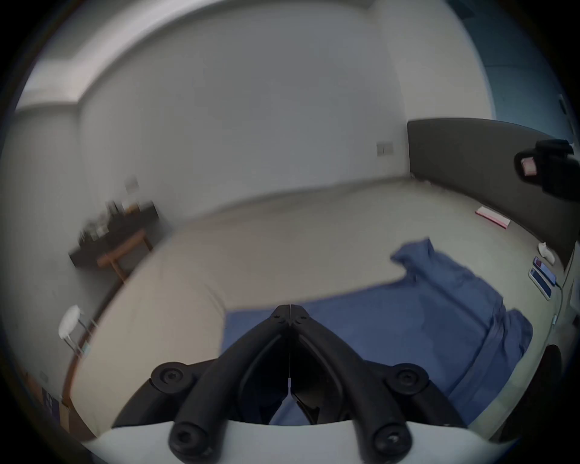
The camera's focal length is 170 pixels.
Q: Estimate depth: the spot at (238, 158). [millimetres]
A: Its depth is about 1122 millimetres.
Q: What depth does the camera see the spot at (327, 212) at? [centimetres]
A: Roughly 79.9 centimetres from the viewpoint.
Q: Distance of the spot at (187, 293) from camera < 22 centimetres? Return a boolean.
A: false
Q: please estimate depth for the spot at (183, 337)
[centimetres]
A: Maybe 31.9 centimetres.
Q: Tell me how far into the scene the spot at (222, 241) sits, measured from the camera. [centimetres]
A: That's 75.7 centimetres.
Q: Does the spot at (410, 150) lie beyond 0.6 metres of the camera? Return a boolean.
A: true
